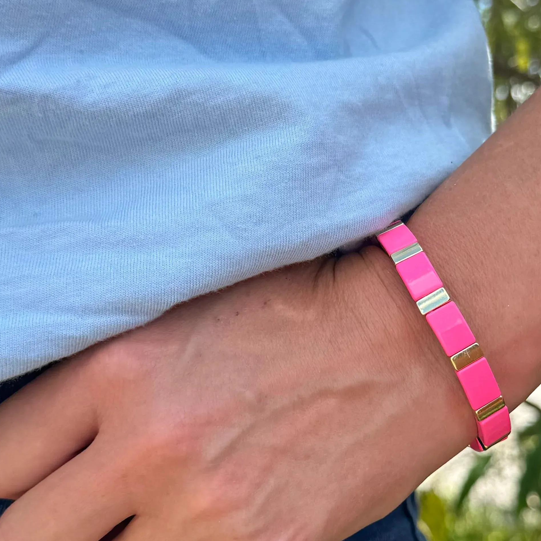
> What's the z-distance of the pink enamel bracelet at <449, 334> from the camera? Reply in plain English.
The distance between the lens and the pink enamel bracelet at <449, 334> is 31.6 centimeters.
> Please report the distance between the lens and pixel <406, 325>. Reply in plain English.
The distance from the camera to pixel <406, 325> is 32.2 centimeters.
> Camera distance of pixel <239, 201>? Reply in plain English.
Relative to the camera, pixel <239, 201> sits at a depth of 30.2 centimeters.
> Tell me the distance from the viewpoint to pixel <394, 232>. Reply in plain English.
Pixel <394, 232> is at a depth of 32.3 centimeters.
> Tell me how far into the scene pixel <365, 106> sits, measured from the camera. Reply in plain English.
From the lens, pixel <365, 106> is about 32.5 centimeters away.
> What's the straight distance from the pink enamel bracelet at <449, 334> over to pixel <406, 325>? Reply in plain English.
The distance of the pink enamel bracelet at <449, 334> from pixel <406, 325> is about 1.2 centimeters.
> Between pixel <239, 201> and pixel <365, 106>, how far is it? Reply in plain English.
Going straight from pixel <365, 106> to pixel <239, 201> covers 4.4 centimeters.
